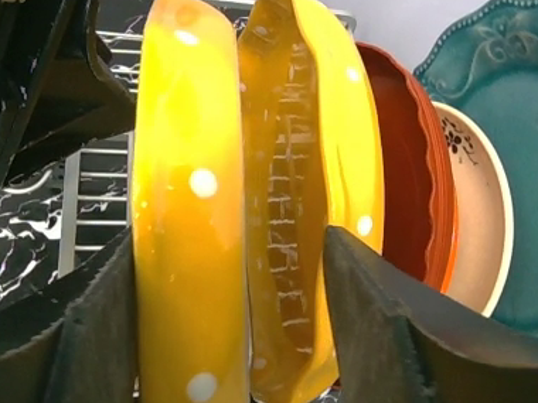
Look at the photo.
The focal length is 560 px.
Q1. For this frame, decide whether the end effector is aligned with the plate located at (187, 152) to within 2.2 centimetres. Write 1 for yes and 0 for no.
A1. 0

Q2. How far away along the pointing direction is the dish rack located at (96, 173) from the gripper fingertips?
A2. approx. 26.5 centimetres

Q3. How far back from the lens is the plate located at (187, 152)?
A3. approx. 12.3 centimetres

Q4. Relative to my fingertips, how far to the side is the dish rack located at (96, 173)?
A4. left: 14.0 centimetres

